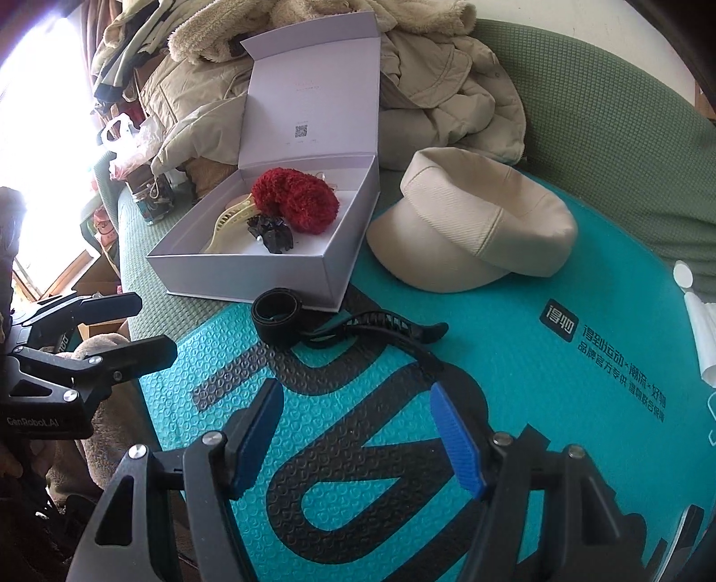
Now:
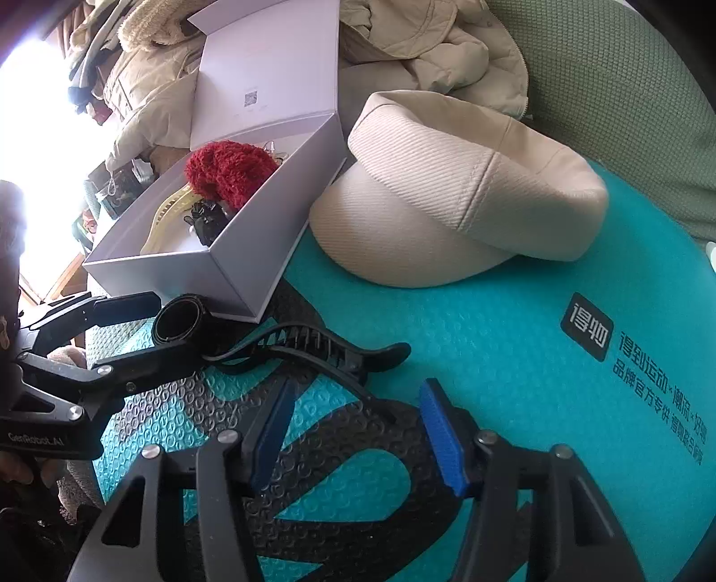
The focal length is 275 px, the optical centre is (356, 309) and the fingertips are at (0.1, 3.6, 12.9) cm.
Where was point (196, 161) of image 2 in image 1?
[267, 182]
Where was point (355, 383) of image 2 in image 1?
[418, 345]
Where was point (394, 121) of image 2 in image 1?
[438, 180]
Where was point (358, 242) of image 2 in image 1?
[407, 260]
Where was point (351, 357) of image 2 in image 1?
[415, 330]
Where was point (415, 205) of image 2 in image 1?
[450, 239]
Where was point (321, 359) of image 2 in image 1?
[396, 332]
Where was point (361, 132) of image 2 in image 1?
[414, 185]
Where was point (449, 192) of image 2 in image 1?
[473, 232]
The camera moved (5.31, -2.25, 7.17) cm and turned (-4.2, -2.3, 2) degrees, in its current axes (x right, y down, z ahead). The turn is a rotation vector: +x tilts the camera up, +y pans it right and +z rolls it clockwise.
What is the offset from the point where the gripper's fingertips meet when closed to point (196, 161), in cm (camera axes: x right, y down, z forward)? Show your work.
Match in image 1: (267, 182)
Lens distortion: too large to triangulate
Depth ≈ 19.4 cm
Right of the camera ≈ -14.7 cm
Down from the camera ≈ -13.5 cm
From the fingertips = (right, down, depth) - fingertips = (-14.7, -13.5, 19.4) - (0.1, 3.6, 12.9) = (-14.8, -17.1, 6.5) cm
Between the fingers? no
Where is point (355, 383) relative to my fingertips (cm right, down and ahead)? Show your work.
Match in image 1: (418, 345)
Lens distortion: small
Corrected for the turn = (418, 345) rotated by (4.2, 2.3, -2) degrees = (430, 323)
Shift in x = 430 - 355 = 75 px
Pixels from centre = 430 - 356 = 74 px
Depth = (focal length × move right - pixels from centre × move ahead) / shift = (275 × 5.31 - 74 × 7.17) / 75 = (1460.25 - 530.58) / 75 = 929.67 / 75 = 12.4 cm
Right of the camera = (x - centre x) × depth / focal length = (355 - 356) × 12.4 / 275 = 0.0 cm
Down from the camera = (y - centre y) × depth / focal length = (383 - 309) × 12.4 / 275 = 3.3 cm
From the fingertips = (right, down, depth) - fingertips = (0.0, 3.3, 12.4) - (0.1, 3.6, 12.9) = (-0.1, -0.3, -0.5) cm
Between the fingers? yes
